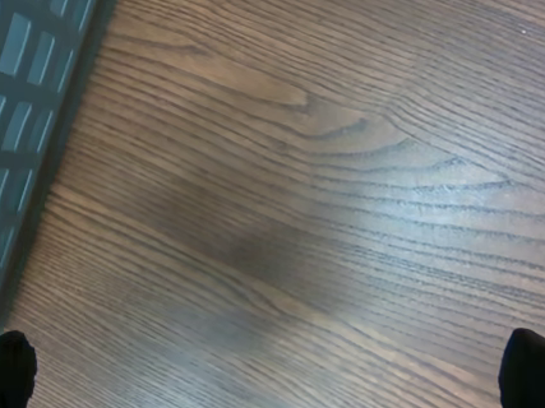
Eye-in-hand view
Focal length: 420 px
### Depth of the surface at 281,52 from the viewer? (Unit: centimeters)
approx. 26.5 centimetres

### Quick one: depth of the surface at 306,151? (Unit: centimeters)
approx. 26.6 centimetres

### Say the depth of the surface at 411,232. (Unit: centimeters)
approx. 26.4 centimetres

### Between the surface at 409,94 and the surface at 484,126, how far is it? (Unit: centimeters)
approx. 4.9 centimetres

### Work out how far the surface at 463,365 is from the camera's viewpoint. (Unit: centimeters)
approx. 26.4 centimetres

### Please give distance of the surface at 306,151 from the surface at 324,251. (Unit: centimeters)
approx. 6.5 centimetres

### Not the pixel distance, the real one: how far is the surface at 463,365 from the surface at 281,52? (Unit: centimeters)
approx. 22.9 centimetres

